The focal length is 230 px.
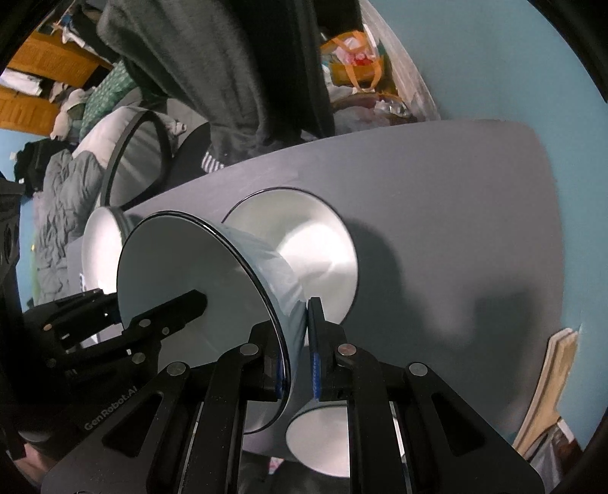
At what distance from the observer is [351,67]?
0.55 m

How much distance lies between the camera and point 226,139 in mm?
448

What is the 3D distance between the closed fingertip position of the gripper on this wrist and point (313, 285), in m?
0.06

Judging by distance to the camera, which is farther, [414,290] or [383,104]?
[383,104]

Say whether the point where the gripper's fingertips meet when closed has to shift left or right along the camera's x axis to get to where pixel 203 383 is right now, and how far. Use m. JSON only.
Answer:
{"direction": "left", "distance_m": 0.033}

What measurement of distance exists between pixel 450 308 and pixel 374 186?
0.12 meters

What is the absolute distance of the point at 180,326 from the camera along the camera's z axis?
0.379 ft

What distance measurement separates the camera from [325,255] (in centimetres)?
18.8

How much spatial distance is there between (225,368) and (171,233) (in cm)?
7.5

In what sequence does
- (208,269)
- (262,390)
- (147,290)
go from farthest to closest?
(208,269) → (147,290) → (262,390)

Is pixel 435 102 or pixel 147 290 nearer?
pixel 147 290

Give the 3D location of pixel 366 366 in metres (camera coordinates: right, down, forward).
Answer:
(0.024, 0.040, 0.068)

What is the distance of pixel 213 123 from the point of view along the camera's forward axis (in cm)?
43.7

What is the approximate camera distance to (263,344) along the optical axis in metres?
0.09

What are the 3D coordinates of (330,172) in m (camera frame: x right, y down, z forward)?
(0.031, -0.064, 0.197)

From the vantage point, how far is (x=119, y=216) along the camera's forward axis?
0.23 m

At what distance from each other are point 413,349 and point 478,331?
6.6 cm

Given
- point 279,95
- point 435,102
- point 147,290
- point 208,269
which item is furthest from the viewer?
point 435,102

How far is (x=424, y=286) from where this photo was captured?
174mm

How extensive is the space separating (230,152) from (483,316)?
49.3cm

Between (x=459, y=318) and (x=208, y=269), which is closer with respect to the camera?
(x=208, y=269)

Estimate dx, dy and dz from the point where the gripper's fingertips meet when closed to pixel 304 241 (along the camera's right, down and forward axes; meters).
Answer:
(0.007, -0.041, 0.065)

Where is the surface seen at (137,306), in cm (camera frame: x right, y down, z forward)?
(-9.2, 3.5, 11.3)

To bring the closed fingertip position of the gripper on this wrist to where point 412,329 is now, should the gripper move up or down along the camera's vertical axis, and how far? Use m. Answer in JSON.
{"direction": "down", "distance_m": 0.035}

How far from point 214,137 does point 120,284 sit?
44.4 cm

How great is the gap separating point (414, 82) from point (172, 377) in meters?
0.66

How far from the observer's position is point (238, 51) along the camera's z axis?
0.20 m
